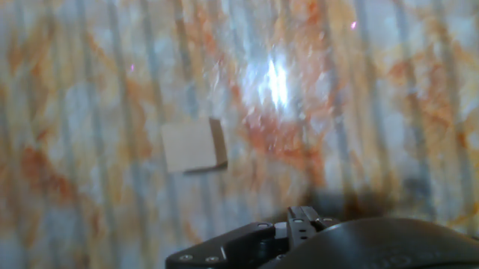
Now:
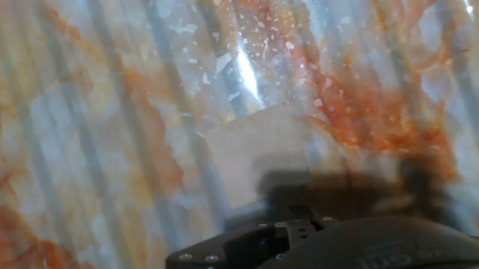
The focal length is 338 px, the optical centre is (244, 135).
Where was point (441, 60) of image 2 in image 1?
[326, 108]
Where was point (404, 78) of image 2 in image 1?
[300, 116]
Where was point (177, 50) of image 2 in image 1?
[161, 73]
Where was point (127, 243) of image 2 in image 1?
[110, 189]
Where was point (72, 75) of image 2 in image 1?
[95, 78]
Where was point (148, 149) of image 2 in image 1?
[133, 132]
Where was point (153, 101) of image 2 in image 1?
[141, 102]
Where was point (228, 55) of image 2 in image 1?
[193, 82]
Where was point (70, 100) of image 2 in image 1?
[91, 93]
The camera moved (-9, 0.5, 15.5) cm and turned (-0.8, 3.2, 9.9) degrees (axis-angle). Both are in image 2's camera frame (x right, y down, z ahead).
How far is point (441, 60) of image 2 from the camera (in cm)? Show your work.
In image 1: (326, 108)
Lens distortion: small
With the camera's turn undone = (326, 108) rotated by (0.8, -3.2, -9.9) degrees = (300, 92)
Shift in x = 300 - 441 = -141 px
Pixels from centre = 300 - 244 = 56 px
Depth = (focal length * move right - pixels from centre * move ahead) / shift = (338 * (-9) - 56 * 15.5) / (-141) = (-3042 - 868) / (-141) = -3910 / (-141) = 27.7 cm
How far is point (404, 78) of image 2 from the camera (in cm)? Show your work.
In image 1: (300, 116)
Lens distortion: small
With the camera's turn undone = (300, 116) rotated by (0.8, -3.2, -9.9) degrees = (276, 104)
Shift in x = 276 - 404 = -128 px
Pixels from centre = 276 - 244 = 32 px
Depth = (focal length * move right - pixels from centre * move ahead) / shift = (338 * (-9) - 32 * 15.5) / (-128) = (-3042 - 496) / (-128) = -3538 / (-128) = 27.6 cm
